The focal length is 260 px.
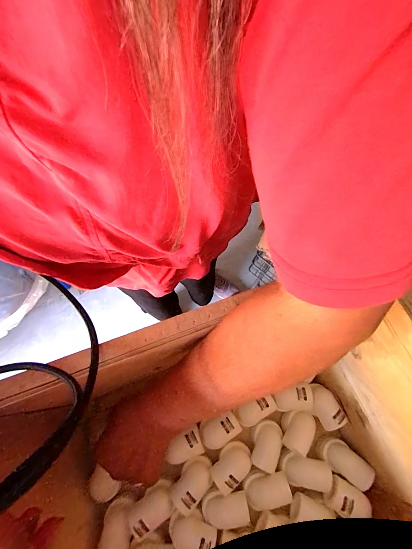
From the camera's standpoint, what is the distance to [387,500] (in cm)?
31.6

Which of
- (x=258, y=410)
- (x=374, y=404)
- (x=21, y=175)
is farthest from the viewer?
(x=258, y=410)

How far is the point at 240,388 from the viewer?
181mm

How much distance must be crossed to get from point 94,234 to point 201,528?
0.352 m

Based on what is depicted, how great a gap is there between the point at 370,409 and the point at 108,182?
36.2 cm

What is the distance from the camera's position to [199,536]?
302mm

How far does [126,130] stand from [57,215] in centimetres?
9.0

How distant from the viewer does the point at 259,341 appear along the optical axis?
0.532 feet

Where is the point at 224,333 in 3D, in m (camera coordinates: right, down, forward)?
(0.013, 0.043, 0.191)

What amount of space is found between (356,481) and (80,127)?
0.453 meters

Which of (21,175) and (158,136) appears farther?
(21,175)

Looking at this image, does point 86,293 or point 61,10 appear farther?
point 86,293

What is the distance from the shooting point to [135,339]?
210 mm

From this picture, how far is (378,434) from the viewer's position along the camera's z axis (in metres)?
0.309

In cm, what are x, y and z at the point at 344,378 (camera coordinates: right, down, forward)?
(17.7, 13.4, 33.9)

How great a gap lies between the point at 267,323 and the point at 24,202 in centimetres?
16.9

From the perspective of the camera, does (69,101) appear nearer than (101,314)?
Yes

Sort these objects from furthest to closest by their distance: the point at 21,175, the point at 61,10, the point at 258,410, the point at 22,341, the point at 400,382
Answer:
the point at 22,341
the point at 258,410
the point at 400,382
the point at 21,175
the point at 61,10

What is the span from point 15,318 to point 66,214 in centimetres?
87.3

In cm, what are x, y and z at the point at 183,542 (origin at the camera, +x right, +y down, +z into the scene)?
(-2.6, 30.4, 30.1)

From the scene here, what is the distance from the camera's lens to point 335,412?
13.74 inches

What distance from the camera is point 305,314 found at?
0.142 m

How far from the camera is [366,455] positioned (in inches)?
13.42
